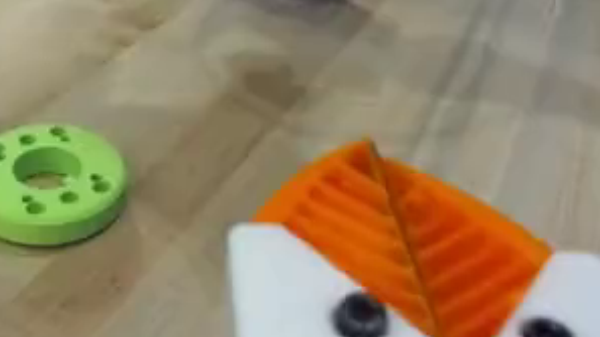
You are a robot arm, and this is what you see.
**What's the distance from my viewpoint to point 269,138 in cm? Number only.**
49.2

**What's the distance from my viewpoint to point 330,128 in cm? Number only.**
51.3

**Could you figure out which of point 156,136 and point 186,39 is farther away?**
point 186,39

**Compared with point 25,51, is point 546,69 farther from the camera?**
Yes

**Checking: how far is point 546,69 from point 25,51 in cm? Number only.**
41.8

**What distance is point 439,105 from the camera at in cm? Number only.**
55.9

